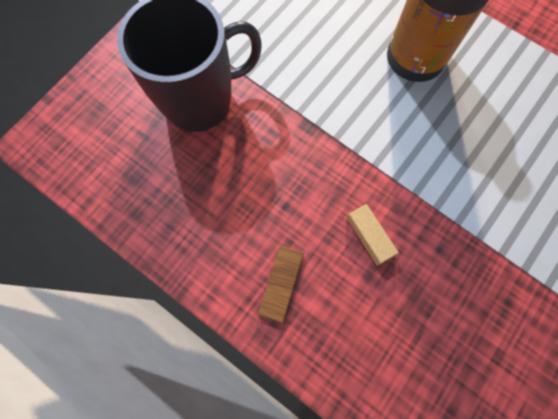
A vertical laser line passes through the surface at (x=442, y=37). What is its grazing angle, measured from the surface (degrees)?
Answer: 0
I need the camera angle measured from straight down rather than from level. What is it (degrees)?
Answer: 15
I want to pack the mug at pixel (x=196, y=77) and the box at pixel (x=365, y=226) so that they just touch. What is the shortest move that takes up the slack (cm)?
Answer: 15.7
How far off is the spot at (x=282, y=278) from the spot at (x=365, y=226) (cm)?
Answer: 9.0
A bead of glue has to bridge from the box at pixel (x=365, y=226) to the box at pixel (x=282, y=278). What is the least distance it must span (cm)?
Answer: 5.4
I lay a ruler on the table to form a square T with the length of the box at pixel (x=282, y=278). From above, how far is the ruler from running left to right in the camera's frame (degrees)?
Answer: 19
